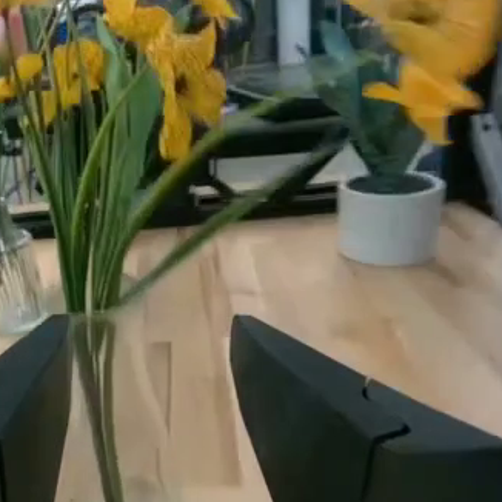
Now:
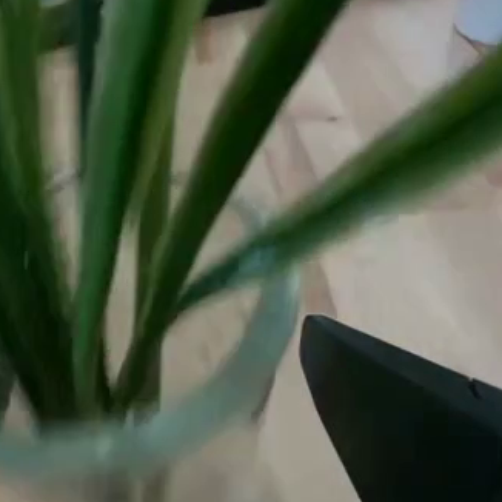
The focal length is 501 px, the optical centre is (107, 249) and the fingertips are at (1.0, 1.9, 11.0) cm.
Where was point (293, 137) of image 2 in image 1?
[226, 302]
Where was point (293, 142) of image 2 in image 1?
[226, 304]
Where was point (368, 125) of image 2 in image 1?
[271, 300]
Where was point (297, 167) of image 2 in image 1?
[225, 318]
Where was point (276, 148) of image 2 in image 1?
[213, 305]
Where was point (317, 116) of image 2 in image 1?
[243, 291]
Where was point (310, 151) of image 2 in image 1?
[234, 310]
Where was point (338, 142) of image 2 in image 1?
[253, 308]
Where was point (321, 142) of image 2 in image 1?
[243, 308]
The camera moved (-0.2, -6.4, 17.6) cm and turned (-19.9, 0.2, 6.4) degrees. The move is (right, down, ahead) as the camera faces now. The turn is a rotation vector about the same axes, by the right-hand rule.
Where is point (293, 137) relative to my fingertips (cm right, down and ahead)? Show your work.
Same point in image 1: (226, 302)
Lens distortion: small
Corrected for the turn = (226, 302) rotated by (19.9, -0.2, -6.4) degrees = (223, 112)
Parallax in x = 223 − 293 = -70 px
Pixels from centre = 223 − 107 = 116 px
Depth = (focal length × move right − pixels from centre × move ahead) ÷ parallax = (501 × (-0.2) − 116 × 17.6) ÷ (-70) = (-100.2 − 2041.6) ÷ (-70) = -2141.8 ÷ (-70) = 30.6 cm
Right of the camera = (x − centre x) × depth ÷ focal length = (293 − 107) × 30.6 ÷ 501 = 11.4 cm
Down from the camera = (y − centre y) × depth ÷ focal length = (137 − 249) × 30.6 ÷ 501 = -6.8 cm
From the fingertips = (right, down, depth) − fingertips = (11.4, -6.8, 30.6) − (1.0, 1.9, 11.0) = (10.4, -8.7, 19.6) cm
If I closed now, would that point be between the fingertips? no
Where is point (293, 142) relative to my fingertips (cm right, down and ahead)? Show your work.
Same point in image 1: (226, 304)
Lens distortion: small
Corrected for the turn = (226, 304) rotated by (19.9, -0.2, -6.4) degrees = (223, 114)
Parallax in x = 223 − 293 = -70 px
Pixels from centre = 223 − 107 = 116 px
Depth = (focal length × move right − pixels from centre × move ahead) ÷ parallax = (501 × (-0.2) − 116 × 17.6) ÷ (-70) = (-100.2 − 2041.6) ÷ (-70) = -2141.8 ÷ (-70) = 30.6 cm
Right of the camera = (x − centre x) × depth ÷ focal length = (293 − 107) × 30.6 ÷ 501 = 11.4 cm
Down from the camera = (y − centre y) × depth ÷ focal length = (142 − 249) × 30.6 ÷ 501 = -6.5 cm
From the fingertips = (right, down, depth) − fingertips = (11.4, -6.5, 30.6) − (1.0, 1.9, 11.0) = (10.4, -8.4, 19.6) cm
If I closed now, would that point be between the fingertips? no
